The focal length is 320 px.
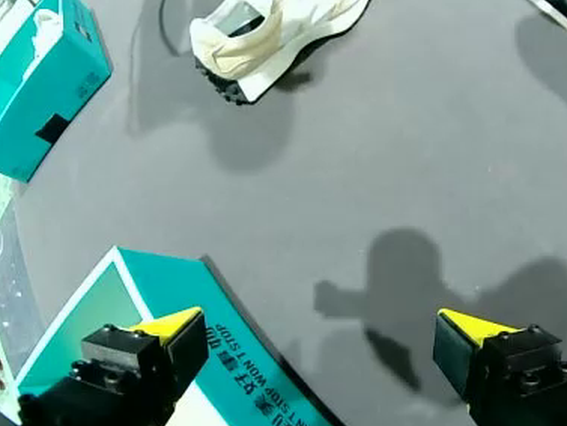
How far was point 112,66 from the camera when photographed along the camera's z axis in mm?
492

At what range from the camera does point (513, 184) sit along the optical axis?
0.902 ft

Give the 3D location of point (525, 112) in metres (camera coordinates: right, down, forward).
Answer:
(0.283, -0.120, 0.283)

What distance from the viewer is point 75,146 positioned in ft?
1.55

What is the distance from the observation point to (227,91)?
0.37 metres

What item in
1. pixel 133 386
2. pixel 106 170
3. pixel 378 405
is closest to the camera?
pixel 133 386

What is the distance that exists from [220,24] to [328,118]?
0.578 ft

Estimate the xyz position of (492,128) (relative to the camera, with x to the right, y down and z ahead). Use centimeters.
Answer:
(23.2, -9.5, 29.3)

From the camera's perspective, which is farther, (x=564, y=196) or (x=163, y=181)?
(x=163, y=181)

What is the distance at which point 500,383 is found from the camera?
0.06 meters

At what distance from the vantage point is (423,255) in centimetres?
29.1

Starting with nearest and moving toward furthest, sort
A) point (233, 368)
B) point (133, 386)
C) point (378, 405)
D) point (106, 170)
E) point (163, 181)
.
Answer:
point (133, 386)
point (233, 368)
point (378, 405)
point (163, 181)
point (106, 170)

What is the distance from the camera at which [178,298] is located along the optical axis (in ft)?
0.84

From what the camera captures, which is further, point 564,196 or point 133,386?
point 564,196

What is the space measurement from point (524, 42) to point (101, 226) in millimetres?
655

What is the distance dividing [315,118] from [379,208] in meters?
0.13

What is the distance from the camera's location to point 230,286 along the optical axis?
0.34 meters

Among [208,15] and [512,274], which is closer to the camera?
[512,274]

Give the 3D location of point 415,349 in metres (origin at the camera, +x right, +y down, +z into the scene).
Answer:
(0.126, 0.138, 0.275)

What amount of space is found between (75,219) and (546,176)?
2.145 feet

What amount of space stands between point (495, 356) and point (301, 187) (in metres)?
0.29

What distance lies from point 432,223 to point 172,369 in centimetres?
28.2

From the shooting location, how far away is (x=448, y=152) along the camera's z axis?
0.994ft
